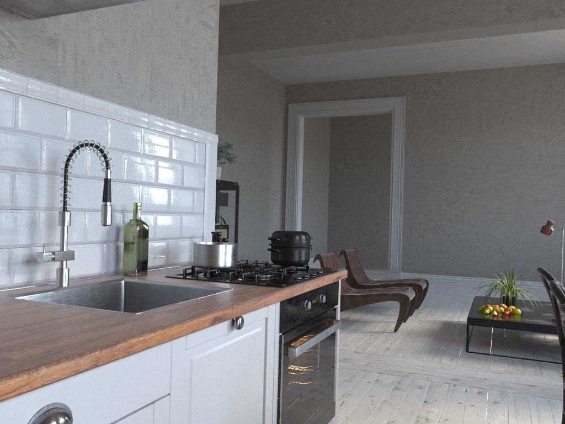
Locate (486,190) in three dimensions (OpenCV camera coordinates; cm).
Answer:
(263, -31, 702)

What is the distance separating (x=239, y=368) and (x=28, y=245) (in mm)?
787

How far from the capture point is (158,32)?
2.18m

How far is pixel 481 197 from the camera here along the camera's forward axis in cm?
704

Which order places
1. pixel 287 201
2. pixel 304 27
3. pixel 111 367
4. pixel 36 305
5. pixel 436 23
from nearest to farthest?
1. pixel 111 367
2. pixel 36 305
3. pixel 436 23
4. pixel 304 27
5. pixel 287 201

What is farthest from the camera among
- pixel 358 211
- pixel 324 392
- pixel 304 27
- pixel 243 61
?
pixel 358 211

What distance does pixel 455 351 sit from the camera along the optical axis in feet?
13.5

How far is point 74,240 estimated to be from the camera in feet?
5.67

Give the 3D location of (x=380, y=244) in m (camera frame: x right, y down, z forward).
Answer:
(1.57, 0.66, 9.96)

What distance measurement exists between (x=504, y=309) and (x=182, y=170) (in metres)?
3.29

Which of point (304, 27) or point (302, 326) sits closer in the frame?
point (302, 326)

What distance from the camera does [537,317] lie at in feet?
13.7

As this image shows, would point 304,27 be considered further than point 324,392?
Yes

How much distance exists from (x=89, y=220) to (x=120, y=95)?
538 millimetres

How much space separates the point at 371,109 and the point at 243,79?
2064 millimetres

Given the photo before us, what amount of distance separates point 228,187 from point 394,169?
10.1 feet

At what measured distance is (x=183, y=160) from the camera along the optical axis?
2306mm

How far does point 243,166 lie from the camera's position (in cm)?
696

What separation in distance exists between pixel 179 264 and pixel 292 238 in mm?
596

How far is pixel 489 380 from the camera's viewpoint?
3.40 metres

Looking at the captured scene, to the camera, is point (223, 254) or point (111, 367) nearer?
point (111, 367)

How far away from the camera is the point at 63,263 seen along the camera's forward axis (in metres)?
1.57

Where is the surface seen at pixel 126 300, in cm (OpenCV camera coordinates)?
(-64, 32, 177)
